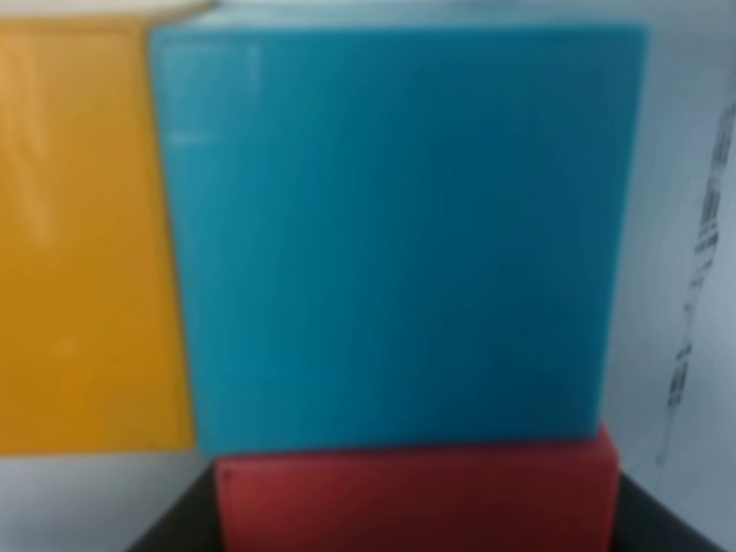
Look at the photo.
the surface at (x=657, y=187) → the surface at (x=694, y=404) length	2 inches.
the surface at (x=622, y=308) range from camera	5 inches.
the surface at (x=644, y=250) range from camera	5 inches.
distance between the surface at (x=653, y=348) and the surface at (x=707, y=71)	2 inches.
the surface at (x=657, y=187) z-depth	5 inches.
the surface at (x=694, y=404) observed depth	6 inches.
